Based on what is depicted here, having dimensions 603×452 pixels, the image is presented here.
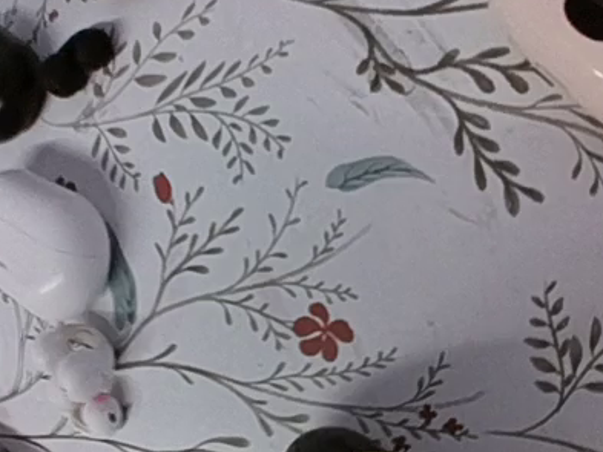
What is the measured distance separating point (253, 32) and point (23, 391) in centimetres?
15.3

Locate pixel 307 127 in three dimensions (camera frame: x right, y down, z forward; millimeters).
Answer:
(1, -24, 126)

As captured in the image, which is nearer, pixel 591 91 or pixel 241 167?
pixel 591 91

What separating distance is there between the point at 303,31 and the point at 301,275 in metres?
0.062

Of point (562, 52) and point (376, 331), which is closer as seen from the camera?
point (562, 52)

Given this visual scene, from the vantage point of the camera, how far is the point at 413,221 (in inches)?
4.45

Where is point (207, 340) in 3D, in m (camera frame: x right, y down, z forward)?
(-0.025, 0.030, 0.136)

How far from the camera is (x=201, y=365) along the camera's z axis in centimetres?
13.7

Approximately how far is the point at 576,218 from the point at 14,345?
0.631 ft

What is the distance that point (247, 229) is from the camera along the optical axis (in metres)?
0.132

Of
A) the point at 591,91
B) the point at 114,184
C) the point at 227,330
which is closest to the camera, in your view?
the point at 591,91

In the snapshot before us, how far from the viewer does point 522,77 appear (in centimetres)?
10.4

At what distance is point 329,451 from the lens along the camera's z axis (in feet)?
0.305

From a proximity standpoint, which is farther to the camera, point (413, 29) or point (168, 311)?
point (168, 311)

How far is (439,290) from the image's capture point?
0.359 ft

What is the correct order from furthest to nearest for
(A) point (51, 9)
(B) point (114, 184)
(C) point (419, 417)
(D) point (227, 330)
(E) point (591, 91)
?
(A) point (51, 9)
(B) point (114, 184)
(D) point (227, 330)
(C) point (419, 417)
(E) point (591, 91)

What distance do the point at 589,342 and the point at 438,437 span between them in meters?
0.040

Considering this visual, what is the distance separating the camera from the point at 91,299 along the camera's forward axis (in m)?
0.144

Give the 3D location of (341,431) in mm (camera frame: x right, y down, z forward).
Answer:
(8, 44, 107)

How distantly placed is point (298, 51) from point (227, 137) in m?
0.029

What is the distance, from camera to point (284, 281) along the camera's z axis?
0.127 metres

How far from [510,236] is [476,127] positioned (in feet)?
0.081

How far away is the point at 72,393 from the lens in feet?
0.441
